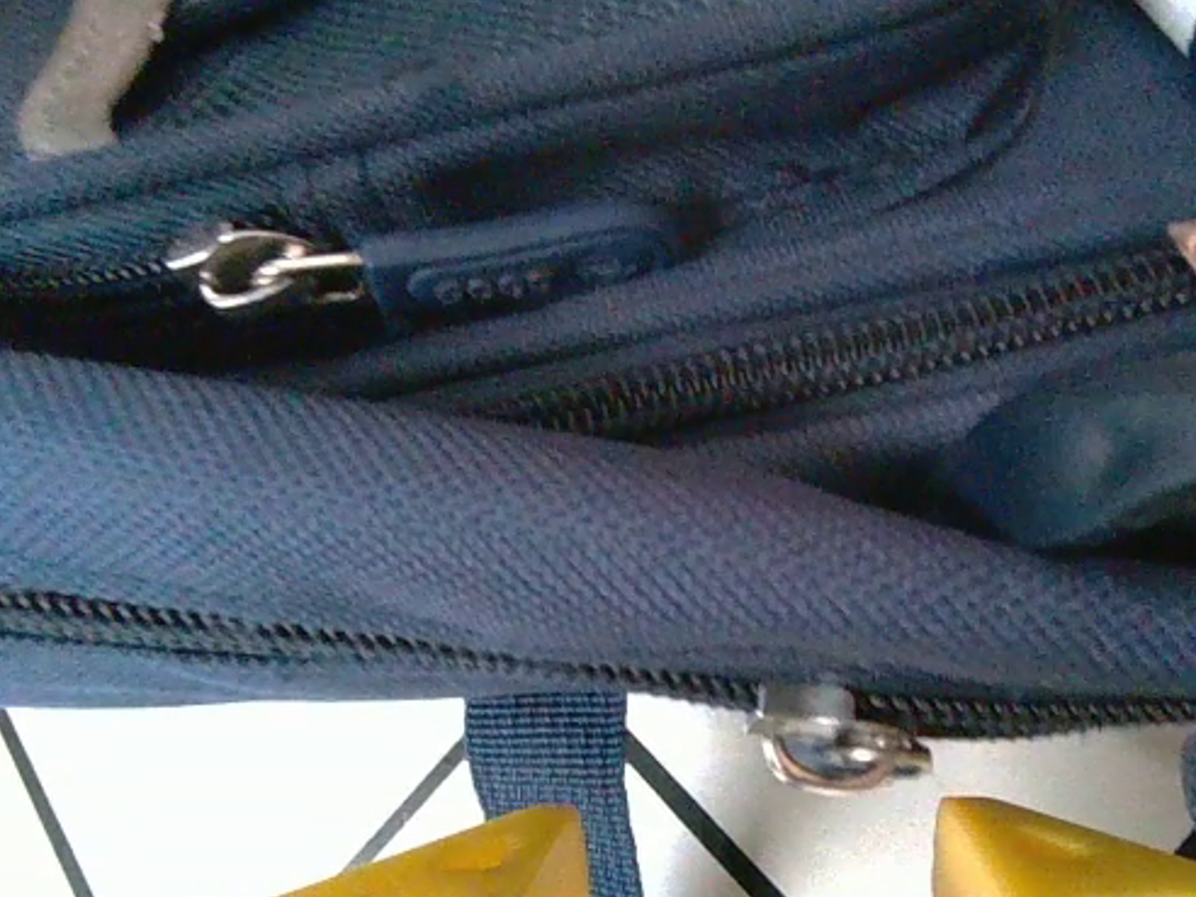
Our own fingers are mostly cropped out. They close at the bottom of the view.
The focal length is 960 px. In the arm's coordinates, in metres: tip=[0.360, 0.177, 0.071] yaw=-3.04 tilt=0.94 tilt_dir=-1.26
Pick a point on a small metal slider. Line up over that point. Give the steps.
Small metal slider: pixel (837, 747)
Going straight down, the gripper lands at: (864, 888)
Offset right in the image ≈ 0.013 m, after correcting for the viewing angle (in raw pixels, the point is left of the landing spot)
Offset up in the image ≈ 0.006 m
Image right, in the arm's axes = (cos(yaw), sin(yaw)) = (cos(-3.04), sin(-3.04)) = (-0.995, -0.101)
Image up, in the arm's axes = (-sin(yaw), cos(yaw)) = (0.101, -0.995)
Move = offset right · image right + offset up · image up = 0.013 · (-0.995, -0.101) + 0.006 · (0.101, -0.995) = (-0.012, -0.007) m
Goal = tip + move = (0.360, 0.177) + (-0.012, -0.007) = (0.348, 0.170) m
Distance to move = √((-0.012)² + (-0.007)²) = 0.014 m
Lined up to begin with (within 0.02 m)? 0.014 < 0.02, so yes
